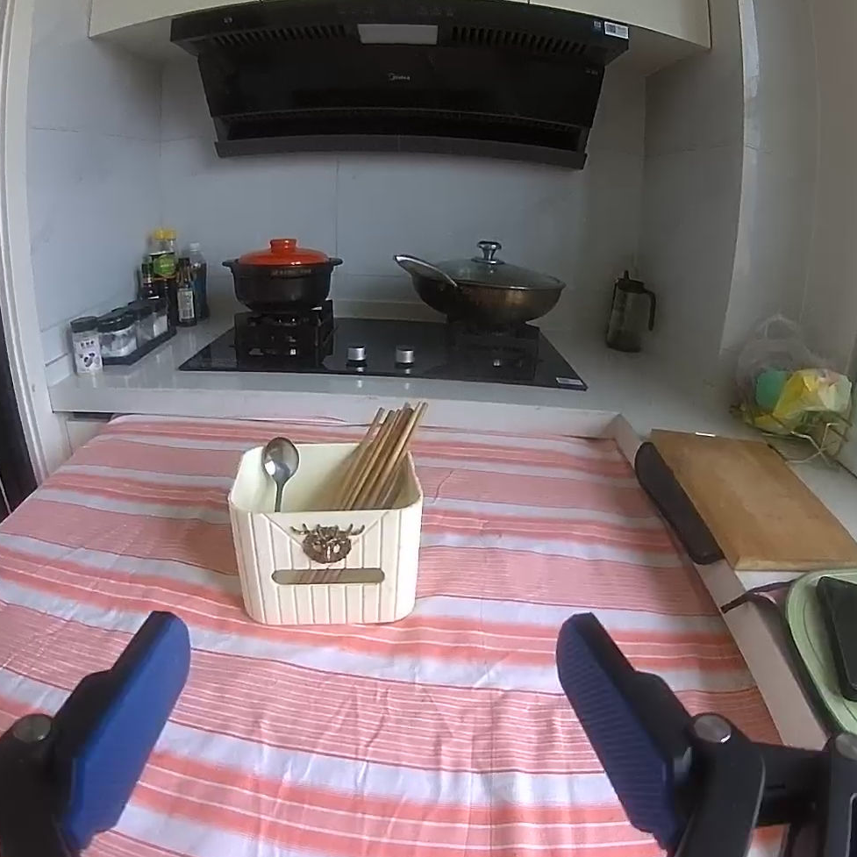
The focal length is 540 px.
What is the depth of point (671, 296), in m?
1.03
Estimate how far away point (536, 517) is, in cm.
64.5
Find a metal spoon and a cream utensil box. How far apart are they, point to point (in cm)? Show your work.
Metal spoon: pixel (280, 455), depth ≈ 52.7 cm
Cream utensil box: pixel (309, 566), depth ≈ 45.3 cm
Difference across the image ≈ 10.2 cm
Depth difference = 52.7 - 45.3 = 7.4 cm
Total distance = sqrt(difference across the image^2 + depth difference^2) = sqrt(10.2^2 + 7.4^2) = 12.6 cm
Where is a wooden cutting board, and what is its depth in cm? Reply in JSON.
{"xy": [762, 515], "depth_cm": 50.9}
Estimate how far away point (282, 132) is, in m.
1.09
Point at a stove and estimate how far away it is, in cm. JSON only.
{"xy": [314, 340], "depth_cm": 106.9}
